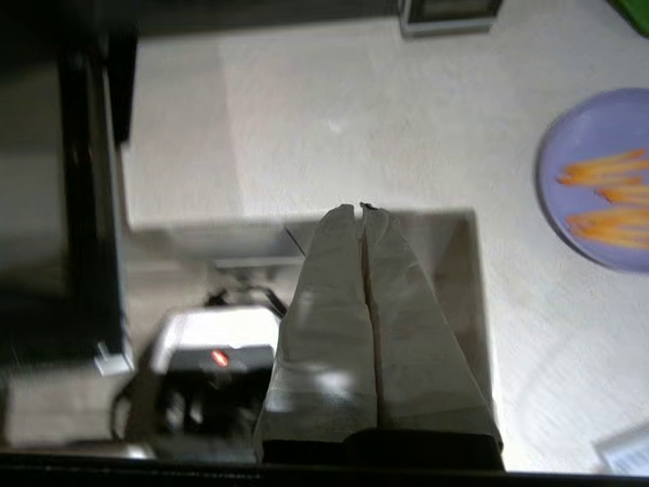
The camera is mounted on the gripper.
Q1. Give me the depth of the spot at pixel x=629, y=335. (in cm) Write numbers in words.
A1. Forty-four centimetres.

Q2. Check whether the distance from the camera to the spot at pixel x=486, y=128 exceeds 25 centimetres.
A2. Yes.

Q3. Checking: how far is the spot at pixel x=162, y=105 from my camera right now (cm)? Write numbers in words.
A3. Fifty-one centimetres.

